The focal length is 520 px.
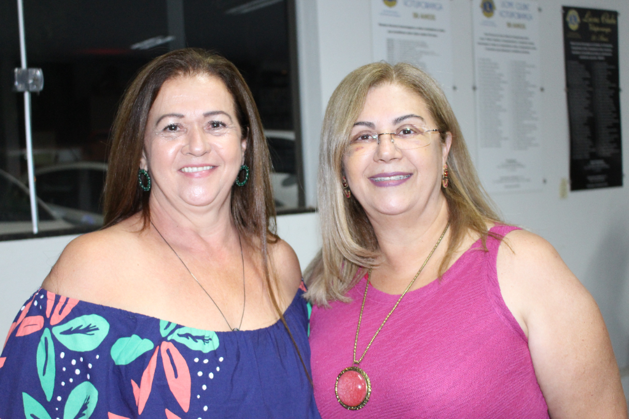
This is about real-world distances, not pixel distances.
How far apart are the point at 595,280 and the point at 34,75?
386cm

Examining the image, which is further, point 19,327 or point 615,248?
point 615,248

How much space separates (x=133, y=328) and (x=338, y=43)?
6.67 ft

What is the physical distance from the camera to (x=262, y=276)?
1.82 metres

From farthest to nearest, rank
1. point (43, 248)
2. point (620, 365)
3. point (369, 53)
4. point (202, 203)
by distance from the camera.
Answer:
point (620, 365) > point (369, 53) > point (43, 248) > point (202, 203)

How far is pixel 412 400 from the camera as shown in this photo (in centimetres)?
143

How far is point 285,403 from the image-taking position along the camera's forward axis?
1.54 meters

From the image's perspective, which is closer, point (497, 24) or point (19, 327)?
point (19, 327)

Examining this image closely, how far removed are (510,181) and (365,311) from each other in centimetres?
223

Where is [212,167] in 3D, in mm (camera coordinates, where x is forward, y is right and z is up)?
(1674, -326, 135)

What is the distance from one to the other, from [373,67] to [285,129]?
56.0 inches

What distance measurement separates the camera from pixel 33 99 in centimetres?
241

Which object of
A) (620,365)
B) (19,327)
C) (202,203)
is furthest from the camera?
(620,365)

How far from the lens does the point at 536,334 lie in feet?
4.57

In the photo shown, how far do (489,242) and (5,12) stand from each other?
2.24m

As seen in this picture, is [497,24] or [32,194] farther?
[497,24]

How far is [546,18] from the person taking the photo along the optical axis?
12.0ft

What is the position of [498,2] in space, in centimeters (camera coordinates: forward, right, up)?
(346, 121, 136)

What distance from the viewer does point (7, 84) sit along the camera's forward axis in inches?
92.3

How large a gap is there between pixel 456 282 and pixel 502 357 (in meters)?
0.24

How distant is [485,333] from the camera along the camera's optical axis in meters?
1.43

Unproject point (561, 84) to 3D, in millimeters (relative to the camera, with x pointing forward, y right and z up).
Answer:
(3742, 1759, 894)

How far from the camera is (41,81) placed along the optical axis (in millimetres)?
2396
